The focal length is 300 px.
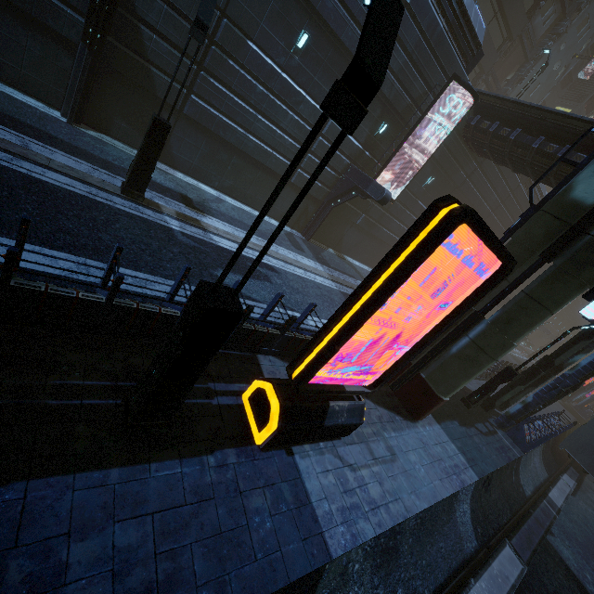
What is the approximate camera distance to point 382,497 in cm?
605

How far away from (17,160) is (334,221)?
50.5 feet

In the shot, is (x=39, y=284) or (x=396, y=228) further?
(x=396, y=228)

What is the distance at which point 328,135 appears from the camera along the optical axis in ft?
49.8

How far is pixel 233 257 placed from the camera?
312 centimetres

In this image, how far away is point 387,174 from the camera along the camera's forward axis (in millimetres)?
18266

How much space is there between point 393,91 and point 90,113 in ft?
45.0

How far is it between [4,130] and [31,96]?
4.00 m

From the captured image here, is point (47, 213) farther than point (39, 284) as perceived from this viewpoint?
Yes

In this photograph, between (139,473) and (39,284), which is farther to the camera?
(39,284)

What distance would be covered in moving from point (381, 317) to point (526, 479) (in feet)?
30.8

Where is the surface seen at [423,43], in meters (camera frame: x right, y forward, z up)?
(5.99, 14.04, 12.00)

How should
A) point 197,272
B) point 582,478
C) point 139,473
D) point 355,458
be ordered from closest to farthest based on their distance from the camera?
point 139,473
point 355,458
point 197,272
point 582,478

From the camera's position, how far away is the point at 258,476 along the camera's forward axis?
4797 millimetres

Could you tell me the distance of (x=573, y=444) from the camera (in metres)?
16.9

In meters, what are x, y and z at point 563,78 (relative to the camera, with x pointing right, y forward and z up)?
(33.47, 37.25, 27.41)

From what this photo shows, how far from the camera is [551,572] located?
951 cm

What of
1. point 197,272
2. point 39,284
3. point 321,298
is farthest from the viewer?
point 321,298

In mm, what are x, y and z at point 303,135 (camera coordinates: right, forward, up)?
(298, 14695, 8014)

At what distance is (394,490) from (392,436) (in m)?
1.60

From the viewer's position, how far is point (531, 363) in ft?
139

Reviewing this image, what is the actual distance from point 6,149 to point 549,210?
1374 centimetres

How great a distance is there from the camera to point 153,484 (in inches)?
152
